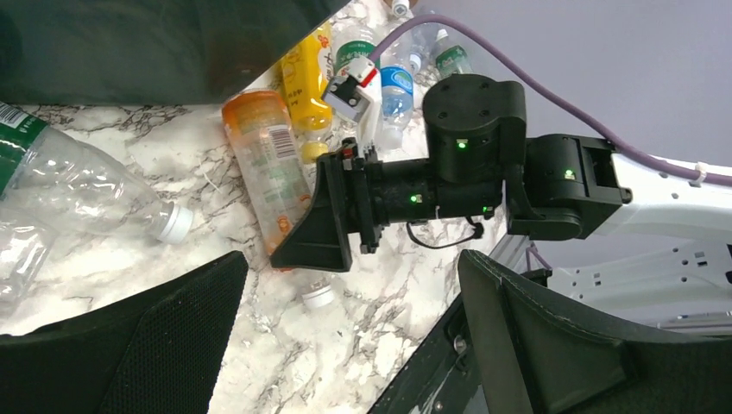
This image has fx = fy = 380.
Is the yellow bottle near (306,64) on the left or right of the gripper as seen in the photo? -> Left.
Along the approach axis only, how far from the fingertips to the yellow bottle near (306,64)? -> Around 32.5 centimeters.
